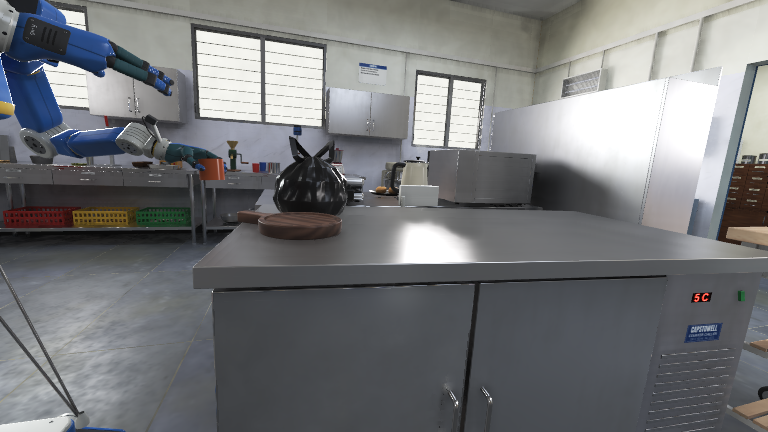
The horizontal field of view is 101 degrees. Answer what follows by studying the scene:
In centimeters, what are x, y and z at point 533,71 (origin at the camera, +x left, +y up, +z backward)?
(-242.5, 234.4, -519.0)

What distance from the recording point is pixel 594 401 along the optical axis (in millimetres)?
866

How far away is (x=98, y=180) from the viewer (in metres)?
3.253

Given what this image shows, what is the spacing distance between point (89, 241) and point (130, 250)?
2.273 feet

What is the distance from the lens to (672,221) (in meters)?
1.405

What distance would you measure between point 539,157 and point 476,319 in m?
1.471

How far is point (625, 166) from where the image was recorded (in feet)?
4.641

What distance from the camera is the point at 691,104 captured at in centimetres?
131.3

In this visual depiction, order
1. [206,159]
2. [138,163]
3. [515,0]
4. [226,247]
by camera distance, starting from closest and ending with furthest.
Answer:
[226,247], [206,159], [138,163], [515,0]

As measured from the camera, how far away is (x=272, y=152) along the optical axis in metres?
4.302

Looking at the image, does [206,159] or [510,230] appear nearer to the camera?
[206,159]

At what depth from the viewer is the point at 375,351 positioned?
0.703m

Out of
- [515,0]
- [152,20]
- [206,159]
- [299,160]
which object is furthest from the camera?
[515,0]

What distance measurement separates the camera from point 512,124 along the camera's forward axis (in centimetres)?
211.8

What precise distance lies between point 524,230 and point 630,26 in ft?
14.342

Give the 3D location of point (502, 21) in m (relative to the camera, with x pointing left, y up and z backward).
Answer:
(-1.825, 2.995, -4.928)

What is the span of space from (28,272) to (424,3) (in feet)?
17.369

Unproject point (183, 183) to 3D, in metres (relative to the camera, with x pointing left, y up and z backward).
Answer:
(2.179, 0.353, -3.477)

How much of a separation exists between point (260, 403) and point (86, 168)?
3807mm

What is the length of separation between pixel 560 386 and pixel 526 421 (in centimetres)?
12.6

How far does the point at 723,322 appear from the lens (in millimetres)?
934

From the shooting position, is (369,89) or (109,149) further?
(369,89)

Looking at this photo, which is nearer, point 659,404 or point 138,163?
point 659,404
